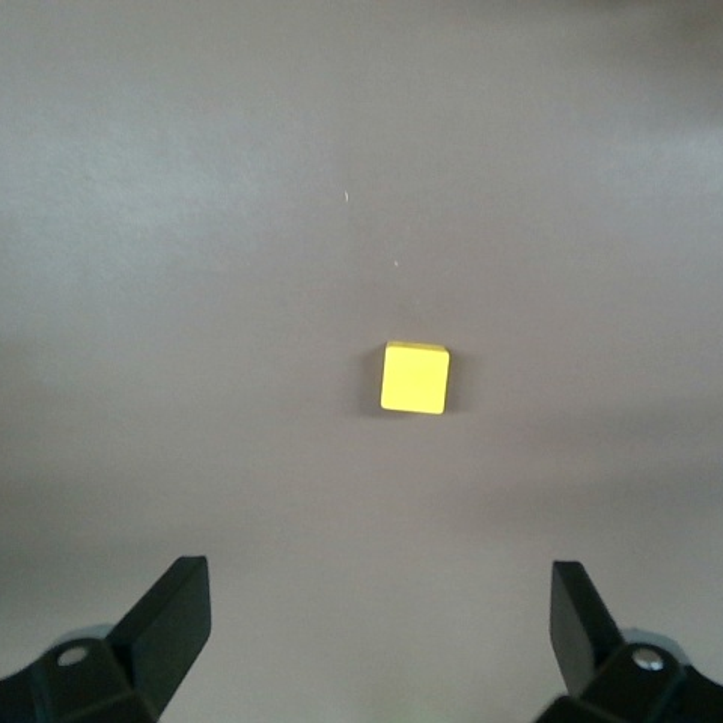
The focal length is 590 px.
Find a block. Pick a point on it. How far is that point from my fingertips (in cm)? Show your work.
Where the fingertips would meet: at (385, 576), depth ≈ 16.4 cm
Block: at (414, 368), depth ≈ 45.4 cm
Forward = object depth - fingertip depth = 45.4 - 16.4 = 29.0 cm
Right of the fingertips ≈ 0.4 cm
Down from the fingertips ≈ -5.6 cm
Distance = √(forward² + right² + down²) = √(29.0² + 0.4² + (-5.6)²) = 29.5 cm
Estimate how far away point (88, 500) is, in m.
0.51
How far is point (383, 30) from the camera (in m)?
0.46
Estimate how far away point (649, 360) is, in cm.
50.9
